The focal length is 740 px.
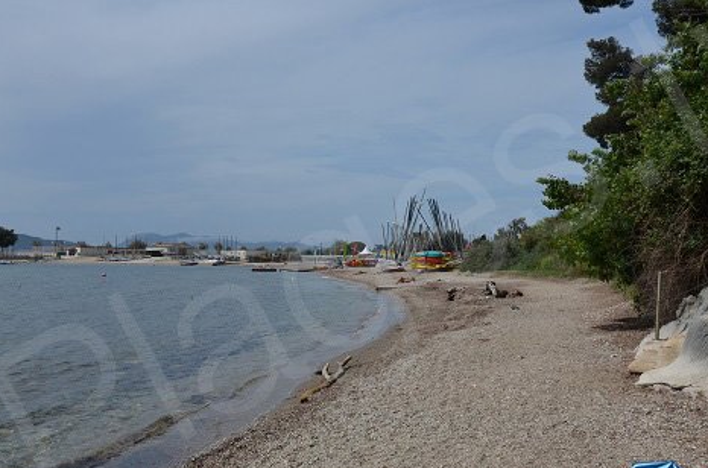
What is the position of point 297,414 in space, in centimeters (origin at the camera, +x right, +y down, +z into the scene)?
(-87, 277, 1144)

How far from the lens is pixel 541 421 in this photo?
757cm

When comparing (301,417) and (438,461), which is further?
(301,417)

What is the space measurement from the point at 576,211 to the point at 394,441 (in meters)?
7.83

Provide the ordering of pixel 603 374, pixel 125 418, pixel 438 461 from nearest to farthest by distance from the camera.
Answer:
pixel 438 461, pixel 603 374, pixel 125 418

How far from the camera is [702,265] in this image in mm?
10575

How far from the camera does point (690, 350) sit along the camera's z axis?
879 centimetres

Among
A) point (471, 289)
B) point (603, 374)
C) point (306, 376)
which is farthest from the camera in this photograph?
point (471, 289)

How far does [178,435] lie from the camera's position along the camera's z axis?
1121 cm

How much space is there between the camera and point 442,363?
42.6 feet

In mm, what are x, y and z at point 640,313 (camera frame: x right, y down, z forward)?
(5708, 1590, 14545)

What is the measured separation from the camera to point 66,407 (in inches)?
529

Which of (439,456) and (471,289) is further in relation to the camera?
(471,289)

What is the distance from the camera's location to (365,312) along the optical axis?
31.6m

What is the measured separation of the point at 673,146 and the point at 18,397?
12.6m

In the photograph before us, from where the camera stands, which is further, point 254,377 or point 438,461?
point 254,377

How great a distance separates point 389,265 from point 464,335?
193 ft

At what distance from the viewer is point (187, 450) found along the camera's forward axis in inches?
406

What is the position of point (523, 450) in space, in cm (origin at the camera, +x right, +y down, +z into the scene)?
(153, 195, 661)

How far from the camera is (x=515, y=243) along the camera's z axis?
52.5 metres

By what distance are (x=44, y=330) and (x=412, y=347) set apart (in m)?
16.9

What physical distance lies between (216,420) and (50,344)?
42.7ft

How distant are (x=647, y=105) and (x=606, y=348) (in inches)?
183
